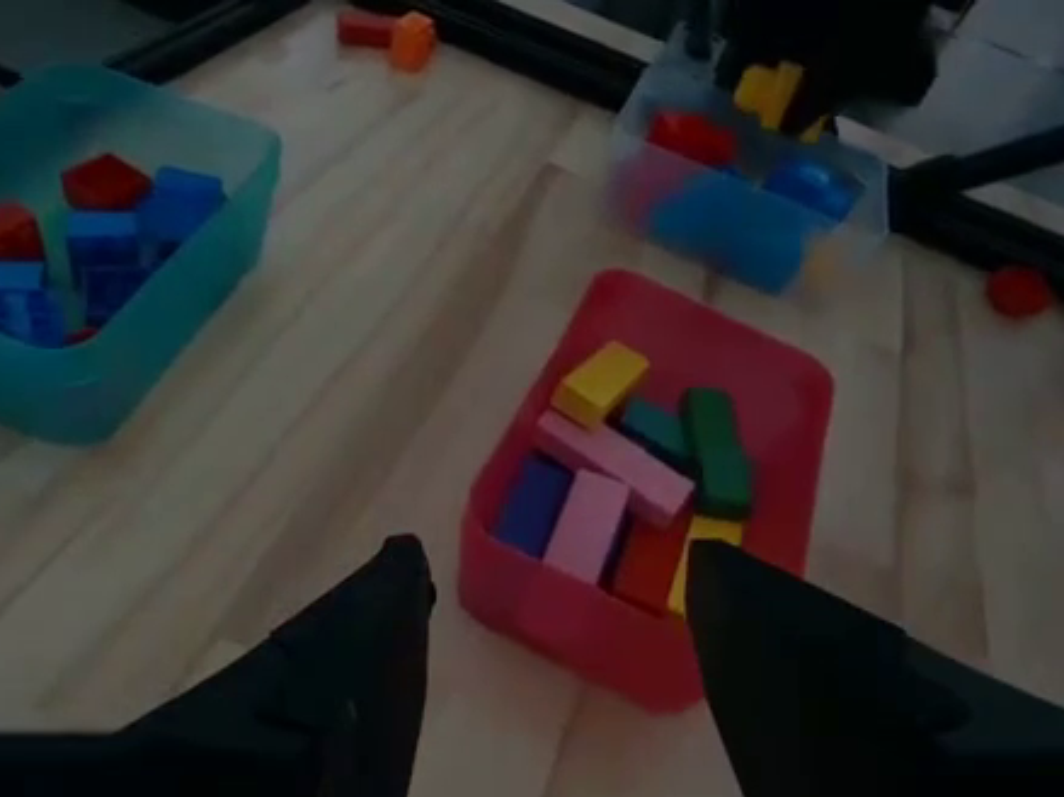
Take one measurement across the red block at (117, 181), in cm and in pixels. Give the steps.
Real span ≈ 4.4 cm
Edges: (61, 181), (149, 181)
Span in pixels = 149 - 61 = 88 px
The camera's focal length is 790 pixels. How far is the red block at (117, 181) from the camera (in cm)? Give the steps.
Distance = focal length · real span / span in pixels = 790 · 4.4 / 88 = 39.5 cm
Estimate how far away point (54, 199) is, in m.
0.411
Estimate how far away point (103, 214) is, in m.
0.378
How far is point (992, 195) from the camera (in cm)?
70.8
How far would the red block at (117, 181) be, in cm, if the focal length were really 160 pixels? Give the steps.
Distance = focal length · real span / span in pixels = 160 · 4.4 / 88 = 8.0 cm
